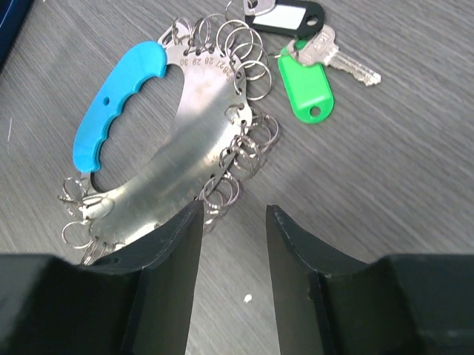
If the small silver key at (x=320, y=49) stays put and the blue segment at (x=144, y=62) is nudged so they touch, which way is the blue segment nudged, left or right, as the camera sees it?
right
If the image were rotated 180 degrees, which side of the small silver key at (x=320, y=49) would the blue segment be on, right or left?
right
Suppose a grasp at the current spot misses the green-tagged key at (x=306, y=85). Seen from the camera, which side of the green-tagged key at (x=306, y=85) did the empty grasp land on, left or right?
left
